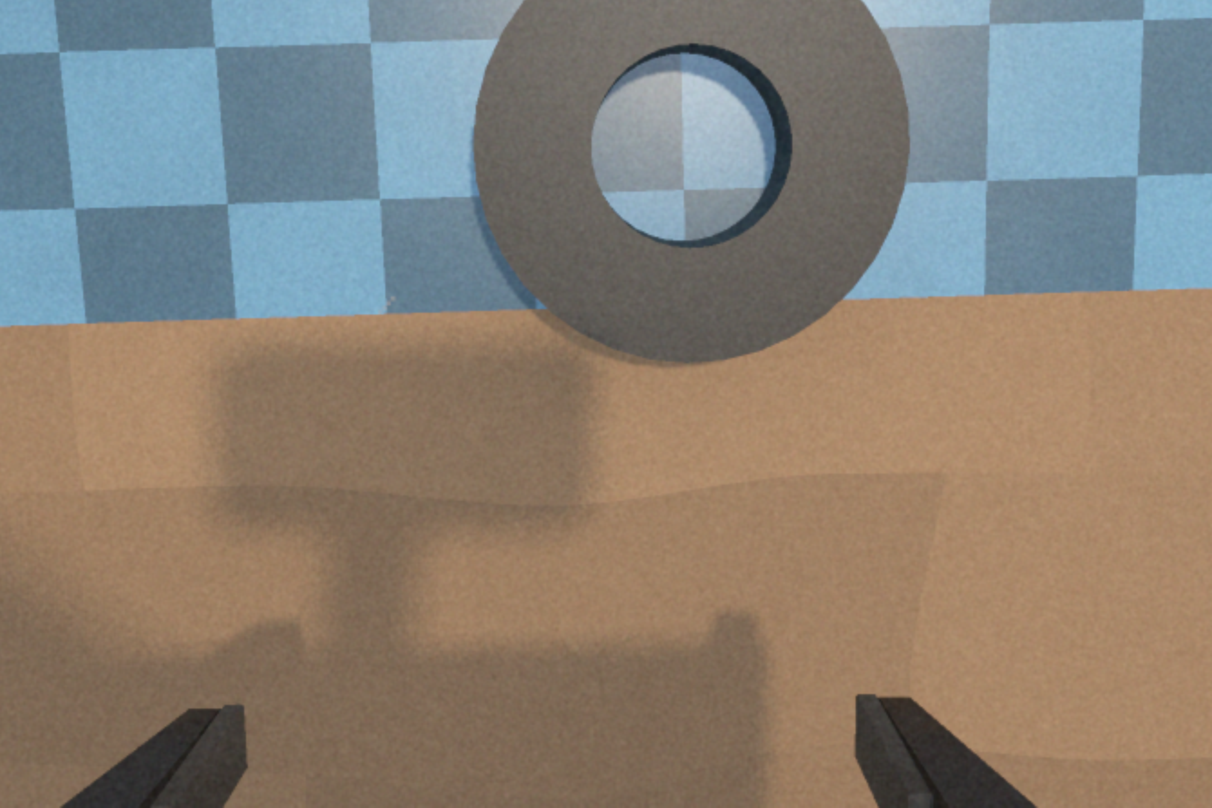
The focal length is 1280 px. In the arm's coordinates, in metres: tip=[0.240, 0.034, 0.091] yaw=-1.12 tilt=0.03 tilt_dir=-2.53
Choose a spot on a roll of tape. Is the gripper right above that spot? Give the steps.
Roll of tape: at (804, 93)
Spot straight below the gripper: (564, 531)
Gap right in the image ≈ 0.041 m
Gap up in the image ≈ 0.077 m
Image right, in the arm's axes = (cos(yaw), sin(yaw)) = (cos(-1.12), sin(-1.12)) = (0.436, -0.900)
Image up, in the arm's axes = (-sin(yaw), cos(yaw)) = (0.900, 0.436)
Move = gap right × image right + gap up × image up = 0.041 × (0.436, -0.900) + 0.077 × (0.900, 0.436) = (0.087, -0.003) m
Goal = tip + move = (0.240, 0.034) + (0.087, -0.003) = (0.327, 0.031) m
Distance to move = √(0.087² + (-0.003)²) = 0.087 m
Lined up (within 0.02 m)? 0.087 ≥ 0.02, so no
